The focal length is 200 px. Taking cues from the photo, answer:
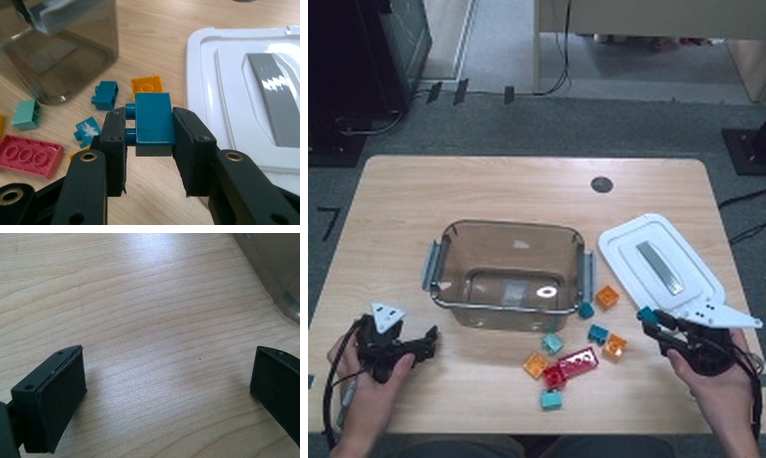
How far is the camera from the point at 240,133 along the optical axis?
19.0 cm

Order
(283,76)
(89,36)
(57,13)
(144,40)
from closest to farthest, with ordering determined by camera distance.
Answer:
(57,13) < (89,36) < (283,76) < (144,40)

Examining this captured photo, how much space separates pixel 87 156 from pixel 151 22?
1.001 ft

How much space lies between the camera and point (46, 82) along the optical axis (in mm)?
192

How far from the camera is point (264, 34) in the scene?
278 millimetres

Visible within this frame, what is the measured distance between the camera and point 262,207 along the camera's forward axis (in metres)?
0.051

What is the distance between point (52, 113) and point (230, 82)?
20.1 centimetres

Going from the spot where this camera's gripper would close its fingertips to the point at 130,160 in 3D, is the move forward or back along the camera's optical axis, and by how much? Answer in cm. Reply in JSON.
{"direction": "forward", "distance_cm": 7.3}

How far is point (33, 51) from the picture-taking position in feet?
0.523

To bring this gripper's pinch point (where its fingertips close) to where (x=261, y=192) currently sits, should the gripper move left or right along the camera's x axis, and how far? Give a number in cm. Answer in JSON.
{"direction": "right", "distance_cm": 3.0}

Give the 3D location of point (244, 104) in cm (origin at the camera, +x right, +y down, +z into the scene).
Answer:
(9.3, -0.8, 21.0)

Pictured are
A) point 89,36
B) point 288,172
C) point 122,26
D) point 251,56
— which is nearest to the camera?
point 288,172

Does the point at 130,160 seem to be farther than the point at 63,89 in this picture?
No

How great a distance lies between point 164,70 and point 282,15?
21.0 cm

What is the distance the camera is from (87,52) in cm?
21.3

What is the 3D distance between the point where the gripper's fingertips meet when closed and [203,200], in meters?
0.089

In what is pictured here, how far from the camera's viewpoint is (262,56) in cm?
24.9

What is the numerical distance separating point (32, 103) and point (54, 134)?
0.147ft

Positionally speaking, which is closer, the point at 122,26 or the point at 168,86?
the point at 168,86

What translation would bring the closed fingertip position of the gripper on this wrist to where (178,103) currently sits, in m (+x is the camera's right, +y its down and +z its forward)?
(0.031, -0.016, 0.113)

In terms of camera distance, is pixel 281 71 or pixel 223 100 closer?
pixel 223 100

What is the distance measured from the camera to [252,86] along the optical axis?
0.225 metres

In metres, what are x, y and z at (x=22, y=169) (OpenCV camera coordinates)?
(-0.115, 0.052, 0.175)

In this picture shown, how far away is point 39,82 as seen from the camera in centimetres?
18.9

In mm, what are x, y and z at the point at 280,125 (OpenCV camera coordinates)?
(116, 11, 192)

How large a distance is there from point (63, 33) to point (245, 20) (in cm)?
27.2

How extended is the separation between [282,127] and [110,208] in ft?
0.541
